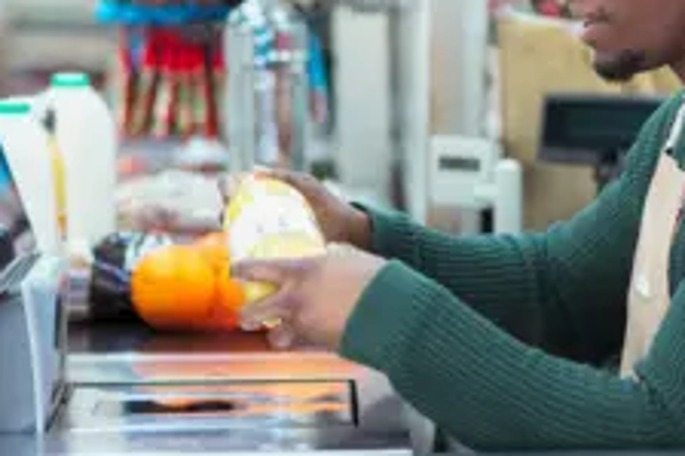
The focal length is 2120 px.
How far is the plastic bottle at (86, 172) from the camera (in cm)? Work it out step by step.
Edges: (68, 72), (89, 248)
Actual size ≈ 28.1 cm
Apparent size = √((89 - 68)² + (248 - 72)²) = 177 px
Distance = focal length × actual size / apparent size = 2120 × 28.1 / 177 = 336.6 cm
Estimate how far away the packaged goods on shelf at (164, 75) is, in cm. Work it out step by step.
Edges: (170, 26), (170, 138)
Actual size ≈ 28.1 cm
Apparent size = 138 - 26 = 112 px
Distance = focal length × actual size / apparent size = 2120 × 28.1 / 112 = 531.9 cm
